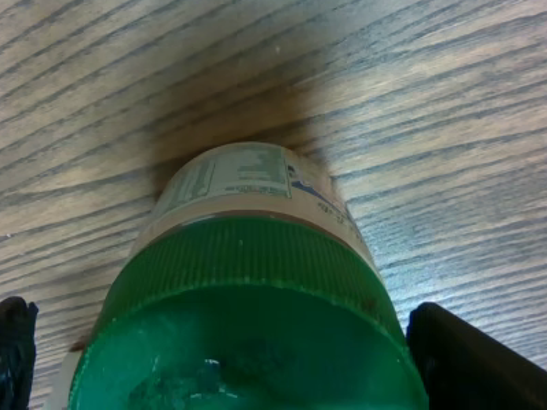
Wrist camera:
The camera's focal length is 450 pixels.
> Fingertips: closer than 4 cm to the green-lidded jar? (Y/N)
Y
